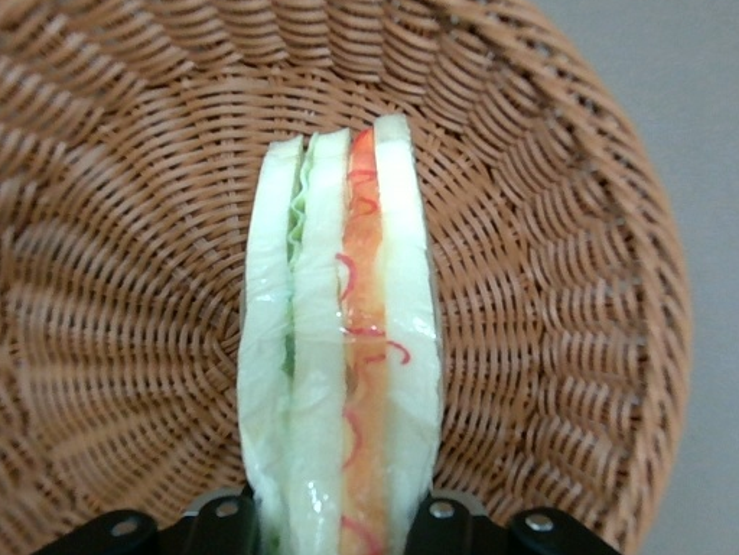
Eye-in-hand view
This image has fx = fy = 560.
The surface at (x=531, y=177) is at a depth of 206mm.
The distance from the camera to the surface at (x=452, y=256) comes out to 222mm.
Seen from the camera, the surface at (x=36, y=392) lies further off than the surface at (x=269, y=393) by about 99mm.
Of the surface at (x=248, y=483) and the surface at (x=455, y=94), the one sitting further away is the surface at (x=455, y=94).
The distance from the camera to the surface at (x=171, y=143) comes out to 221mm.
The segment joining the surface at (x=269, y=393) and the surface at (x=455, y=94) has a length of 129mm.
